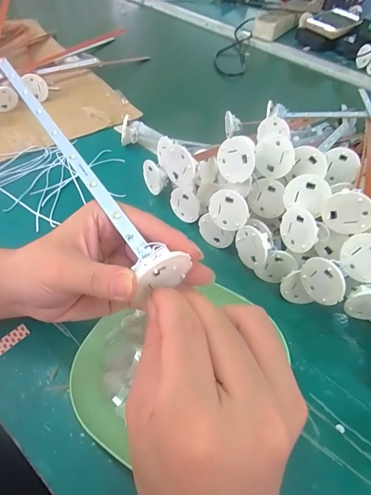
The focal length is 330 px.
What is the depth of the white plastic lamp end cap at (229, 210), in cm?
30.3
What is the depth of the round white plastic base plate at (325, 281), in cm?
26.4
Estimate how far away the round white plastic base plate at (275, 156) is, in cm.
30.1
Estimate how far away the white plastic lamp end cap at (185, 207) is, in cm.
35.0
